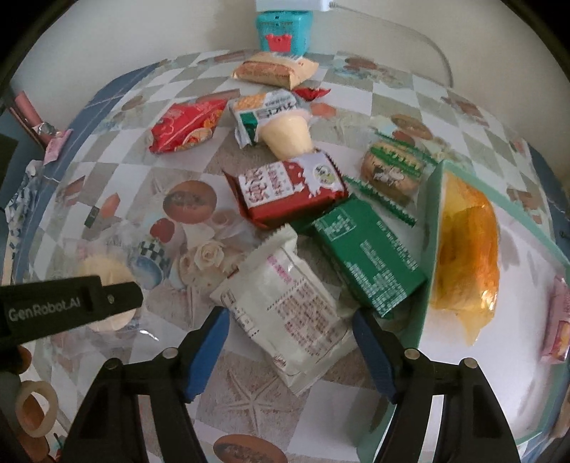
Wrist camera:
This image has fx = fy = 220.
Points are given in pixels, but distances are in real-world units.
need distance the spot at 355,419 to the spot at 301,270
10.7 centimeters
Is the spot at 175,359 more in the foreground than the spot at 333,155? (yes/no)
yes
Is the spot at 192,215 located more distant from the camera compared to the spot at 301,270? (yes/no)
yes
